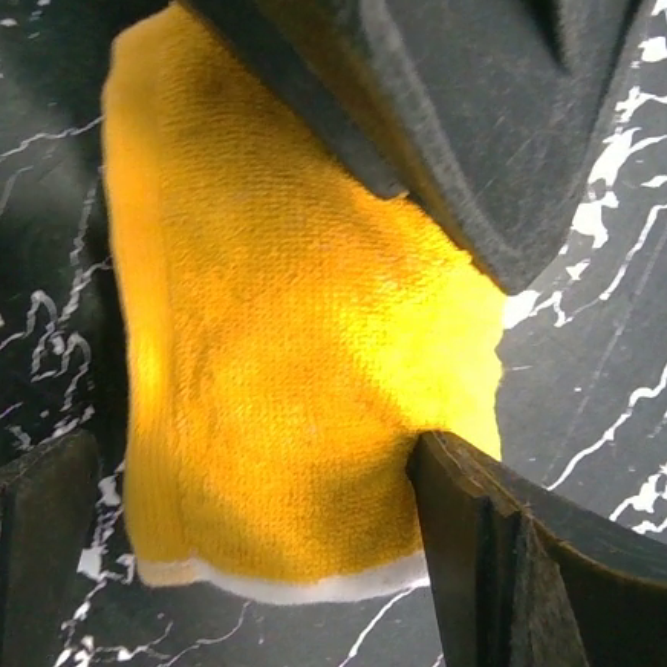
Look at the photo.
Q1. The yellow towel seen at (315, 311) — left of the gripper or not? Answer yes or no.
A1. no

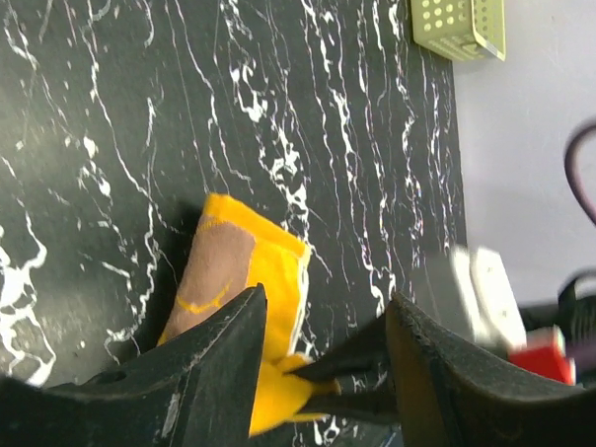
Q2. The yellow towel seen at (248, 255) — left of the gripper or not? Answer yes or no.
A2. yes

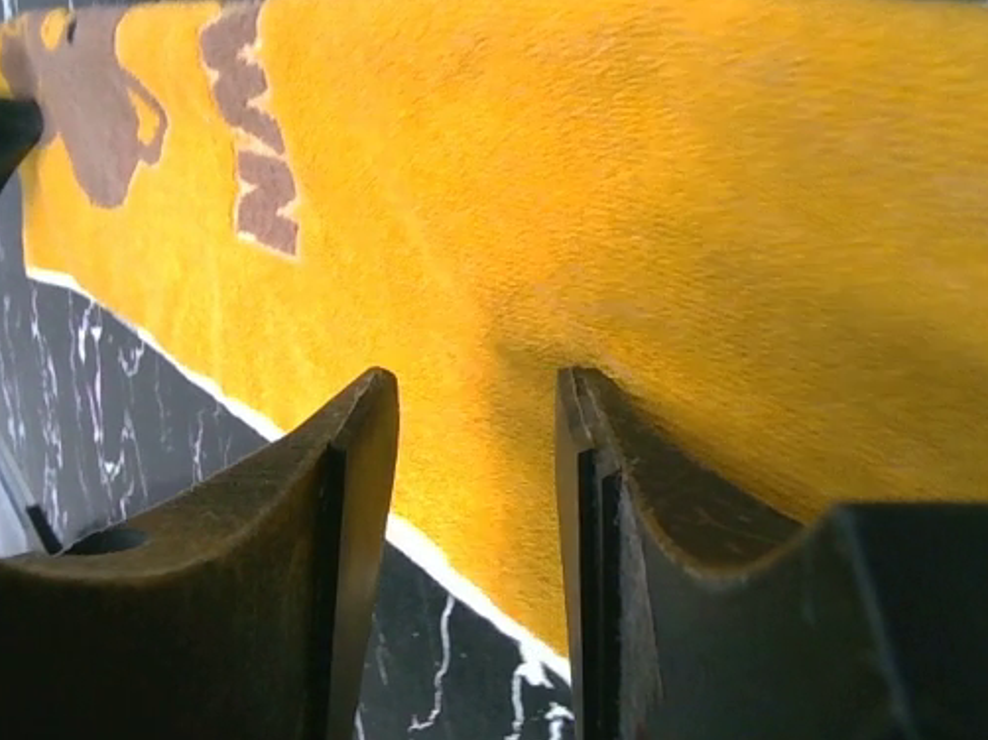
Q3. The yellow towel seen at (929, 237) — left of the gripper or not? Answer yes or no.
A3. no

